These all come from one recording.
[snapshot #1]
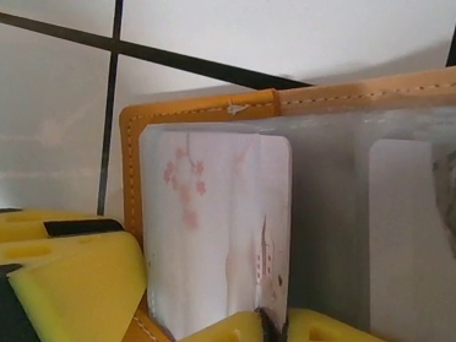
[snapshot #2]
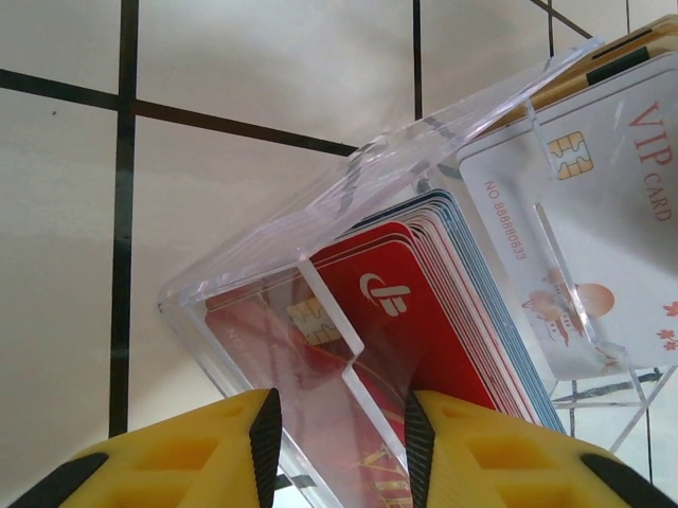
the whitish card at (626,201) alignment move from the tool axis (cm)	right: 7.3, then up: 3.7
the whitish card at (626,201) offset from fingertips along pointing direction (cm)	3.4
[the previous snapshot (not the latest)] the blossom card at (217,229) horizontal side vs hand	left
